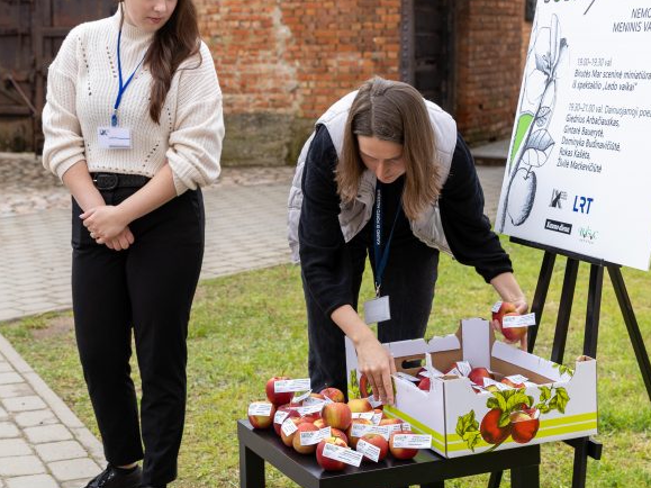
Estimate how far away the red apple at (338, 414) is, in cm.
313.9
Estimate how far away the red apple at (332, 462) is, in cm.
298.8
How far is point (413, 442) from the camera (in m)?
3.068
